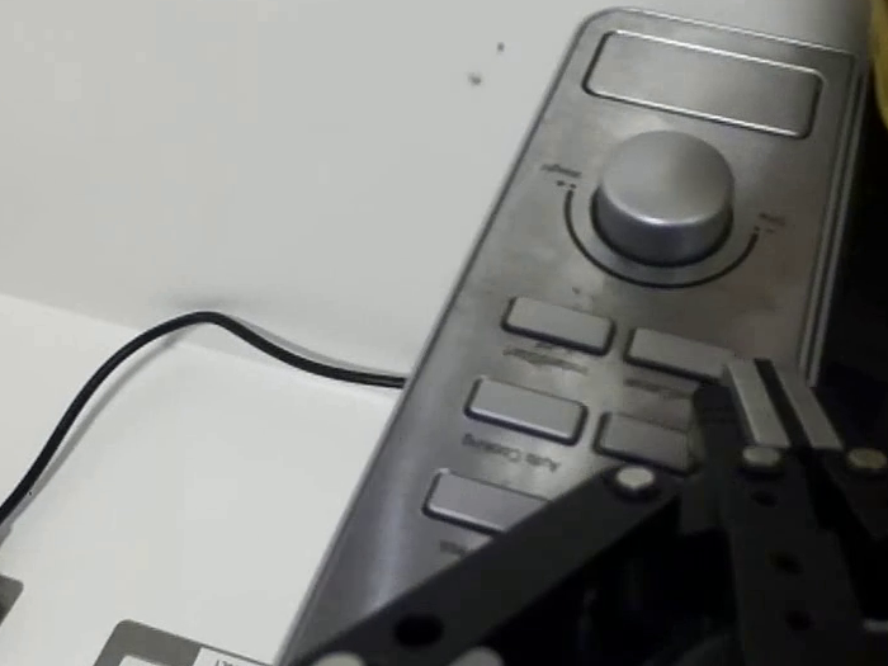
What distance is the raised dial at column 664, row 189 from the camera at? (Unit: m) 0.195 meters.
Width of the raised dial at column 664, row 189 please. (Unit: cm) 3.1 centimeters.
